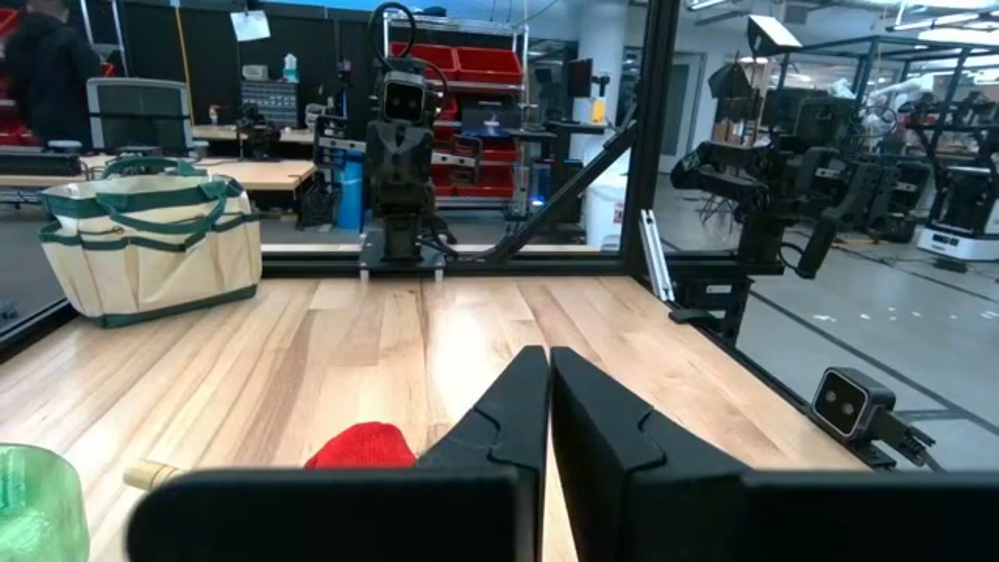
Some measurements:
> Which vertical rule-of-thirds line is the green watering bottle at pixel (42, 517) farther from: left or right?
right
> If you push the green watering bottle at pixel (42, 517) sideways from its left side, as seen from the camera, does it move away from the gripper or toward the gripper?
toward the gripper
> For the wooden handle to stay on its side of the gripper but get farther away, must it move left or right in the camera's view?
left
